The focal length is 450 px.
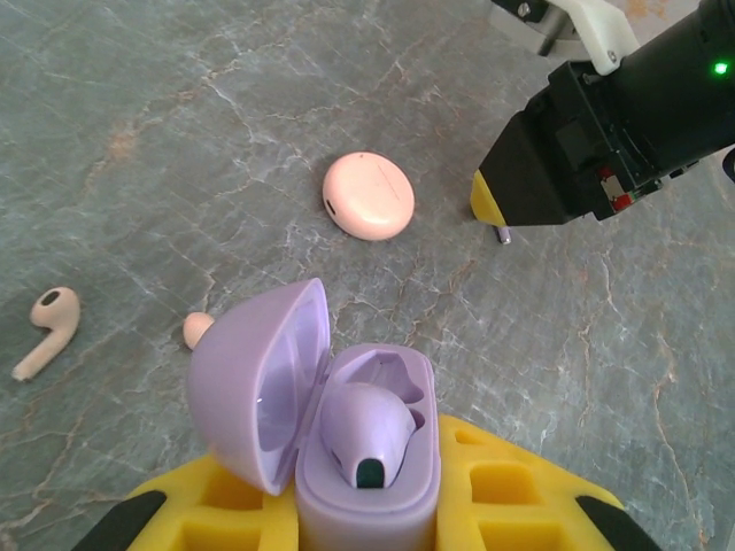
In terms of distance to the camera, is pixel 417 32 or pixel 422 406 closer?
pixel 422 406

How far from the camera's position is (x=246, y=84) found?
24.8 cm

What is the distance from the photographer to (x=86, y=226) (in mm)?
181

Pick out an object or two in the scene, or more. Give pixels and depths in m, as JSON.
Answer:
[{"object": "pink bud", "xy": [64, 317], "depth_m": 0.156}, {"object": "closed pink case", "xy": [368, 195], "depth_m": 0.226}, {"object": "open lilac case", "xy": [368, 518], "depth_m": 0.054}]

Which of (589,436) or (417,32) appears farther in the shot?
(417,32)

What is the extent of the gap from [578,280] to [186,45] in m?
0.280

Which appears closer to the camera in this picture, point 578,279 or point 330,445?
point 330,445

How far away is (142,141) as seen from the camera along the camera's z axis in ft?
0.679

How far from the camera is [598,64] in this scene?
0.194 m

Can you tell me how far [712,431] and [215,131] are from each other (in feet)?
1.200

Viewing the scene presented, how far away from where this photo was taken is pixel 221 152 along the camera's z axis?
223 millimetres

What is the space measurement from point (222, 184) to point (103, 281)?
0.230ft

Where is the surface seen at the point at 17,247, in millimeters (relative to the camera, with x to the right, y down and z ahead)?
(-129, -11, 167)

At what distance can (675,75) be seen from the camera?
0.572 feet

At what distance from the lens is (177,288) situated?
187mm

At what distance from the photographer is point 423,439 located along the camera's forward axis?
0.218 feet

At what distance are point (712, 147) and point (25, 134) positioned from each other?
28.3 cm

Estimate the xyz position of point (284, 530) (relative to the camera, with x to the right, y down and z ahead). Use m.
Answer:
(-0.009, 0.031, 0.055)
